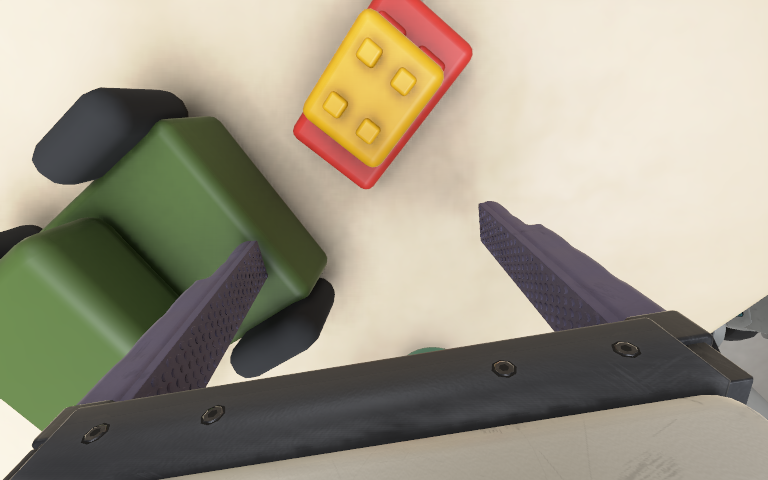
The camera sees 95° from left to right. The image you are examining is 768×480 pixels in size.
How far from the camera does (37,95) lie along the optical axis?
0.809ft

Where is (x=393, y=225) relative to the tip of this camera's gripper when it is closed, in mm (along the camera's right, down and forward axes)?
(15, -11, 48)

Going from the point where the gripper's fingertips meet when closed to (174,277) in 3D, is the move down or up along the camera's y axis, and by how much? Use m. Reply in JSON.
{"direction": "down", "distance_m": 0.023}

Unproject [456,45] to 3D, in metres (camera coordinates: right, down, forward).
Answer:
(0.038, -0.102, 0.184)

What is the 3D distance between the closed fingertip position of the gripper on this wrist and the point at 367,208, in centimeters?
5.1

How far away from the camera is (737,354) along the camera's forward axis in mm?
1062

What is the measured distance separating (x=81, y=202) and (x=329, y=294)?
0.155m

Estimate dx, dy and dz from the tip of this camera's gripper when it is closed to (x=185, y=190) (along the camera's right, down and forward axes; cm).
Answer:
(-10.3, -2.8, -1.1)

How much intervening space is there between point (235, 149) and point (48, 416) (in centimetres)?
18.9

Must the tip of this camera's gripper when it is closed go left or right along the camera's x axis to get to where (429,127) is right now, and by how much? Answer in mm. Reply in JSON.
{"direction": "right", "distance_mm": 37}

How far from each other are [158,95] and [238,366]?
0.161 m

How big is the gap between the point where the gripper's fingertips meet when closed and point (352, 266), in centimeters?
6.9

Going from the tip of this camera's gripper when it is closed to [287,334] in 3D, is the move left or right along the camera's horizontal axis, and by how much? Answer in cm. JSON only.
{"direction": "left", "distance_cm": 4.7}

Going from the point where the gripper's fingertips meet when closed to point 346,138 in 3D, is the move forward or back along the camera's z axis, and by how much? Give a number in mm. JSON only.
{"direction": "back", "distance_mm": 28}

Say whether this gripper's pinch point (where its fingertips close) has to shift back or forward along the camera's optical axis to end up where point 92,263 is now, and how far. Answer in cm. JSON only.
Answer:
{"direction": "back", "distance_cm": 2.6}

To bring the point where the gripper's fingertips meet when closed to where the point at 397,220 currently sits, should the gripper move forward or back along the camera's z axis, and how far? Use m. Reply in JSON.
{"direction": "forward", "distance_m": 0.046}

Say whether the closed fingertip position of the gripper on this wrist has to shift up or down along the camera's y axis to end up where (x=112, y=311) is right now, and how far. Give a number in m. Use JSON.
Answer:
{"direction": "down", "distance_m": 0.036}

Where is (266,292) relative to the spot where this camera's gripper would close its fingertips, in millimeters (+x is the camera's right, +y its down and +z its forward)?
(-64, 32, 8)

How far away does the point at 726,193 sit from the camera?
0.741ft

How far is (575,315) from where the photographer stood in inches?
4.29
